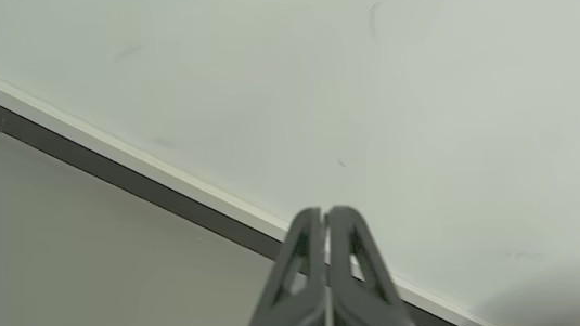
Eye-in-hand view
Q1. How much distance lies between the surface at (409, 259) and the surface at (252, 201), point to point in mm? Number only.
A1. 237

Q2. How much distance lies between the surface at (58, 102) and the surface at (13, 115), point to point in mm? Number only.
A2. 63

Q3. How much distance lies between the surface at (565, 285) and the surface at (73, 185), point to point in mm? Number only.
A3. 691

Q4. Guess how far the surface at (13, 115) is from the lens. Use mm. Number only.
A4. 662

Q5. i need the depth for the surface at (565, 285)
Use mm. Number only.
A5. 734

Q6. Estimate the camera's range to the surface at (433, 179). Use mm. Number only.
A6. 654

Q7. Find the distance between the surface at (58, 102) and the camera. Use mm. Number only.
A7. 649

